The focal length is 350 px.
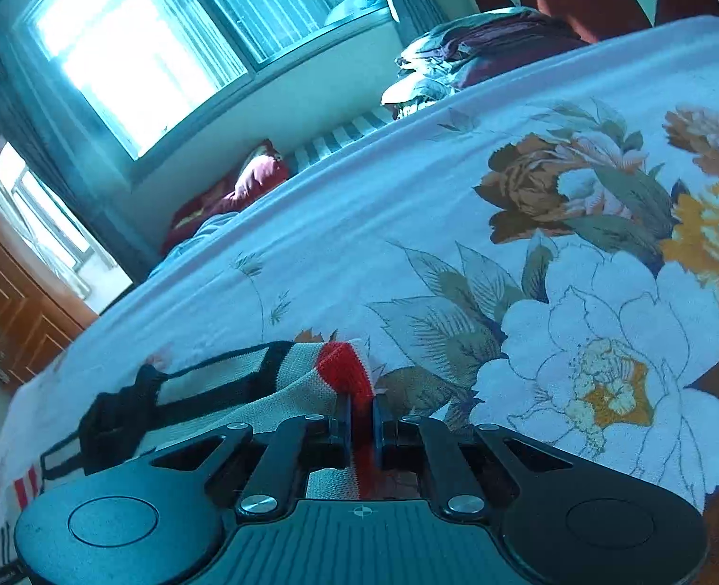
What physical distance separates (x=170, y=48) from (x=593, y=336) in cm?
206.6

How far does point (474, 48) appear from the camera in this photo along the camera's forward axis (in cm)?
66.3

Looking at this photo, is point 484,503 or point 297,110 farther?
point 297,110

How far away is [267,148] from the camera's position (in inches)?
57.92

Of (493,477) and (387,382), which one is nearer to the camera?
(493,477)

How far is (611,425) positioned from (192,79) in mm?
2037

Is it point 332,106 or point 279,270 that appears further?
point 332,106

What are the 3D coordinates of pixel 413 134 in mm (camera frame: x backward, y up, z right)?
(-325, 159, 53)

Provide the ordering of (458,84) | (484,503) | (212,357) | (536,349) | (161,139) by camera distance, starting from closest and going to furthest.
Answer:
1. (484,503)
2. (536,349)
3. (212,357)
4. (458,84)
5. (161,139)

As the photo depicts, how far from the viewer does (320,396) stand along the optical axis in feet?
0.46

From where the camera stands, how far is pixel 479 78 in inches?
25.43

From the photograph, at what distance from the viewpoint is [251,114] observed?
152.0cm

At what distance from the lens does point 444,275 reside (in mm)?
188

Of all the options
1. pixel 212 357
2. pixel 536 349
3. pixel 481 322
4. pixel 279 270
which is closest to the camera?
pixel 536 349

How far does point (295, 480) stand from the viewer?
0.06 m

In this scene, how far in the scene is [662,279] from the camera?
0.12 metres

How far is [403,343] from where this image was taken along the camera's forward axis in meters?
0.17

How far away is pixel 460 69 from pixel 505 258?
0.76m

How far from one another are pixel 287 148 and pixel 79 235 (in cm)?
325.6

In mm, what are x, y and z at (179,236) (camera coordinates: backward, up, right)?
(-1302, 238, -737)

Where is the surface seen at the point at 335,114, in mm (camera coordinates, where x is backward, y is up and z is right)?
(-1579, 880, -120)

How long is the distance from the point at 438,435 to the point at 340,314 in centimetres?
13.2

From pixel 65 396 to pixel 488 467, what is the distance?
574mm
